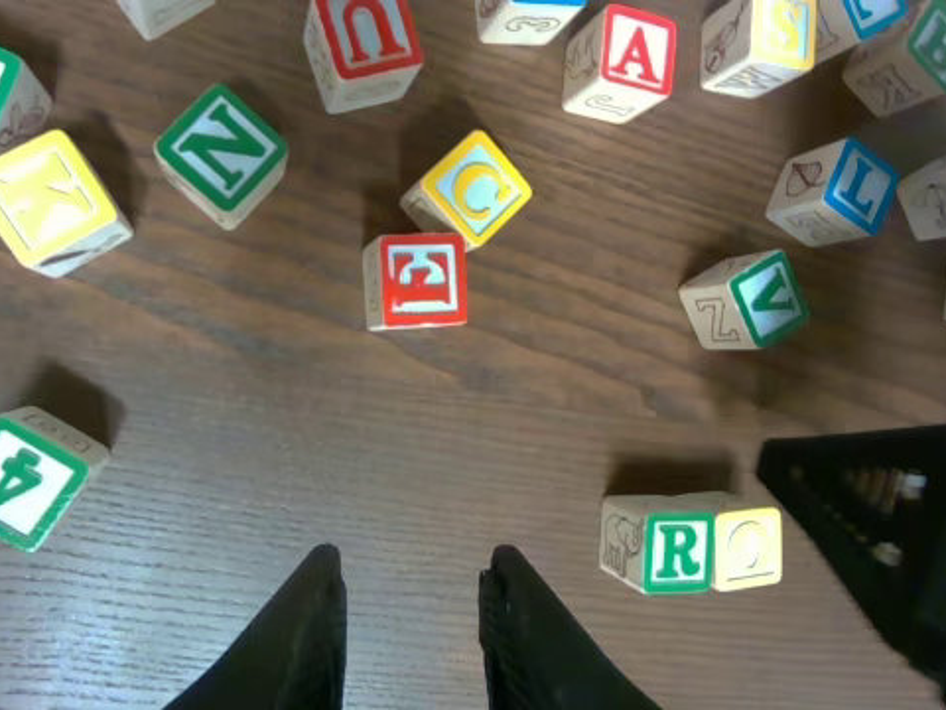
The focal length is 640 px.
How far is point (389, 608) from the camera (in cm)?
23.9
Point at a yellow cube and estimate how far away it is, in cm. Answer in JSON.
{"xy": [38, 190], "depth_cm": 18.0}
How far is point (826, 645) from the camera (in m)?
0.291
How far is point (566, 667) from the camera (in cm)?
6.3
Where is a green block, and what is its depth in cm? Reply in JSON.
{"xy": [769, 298], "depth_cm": 24.5}
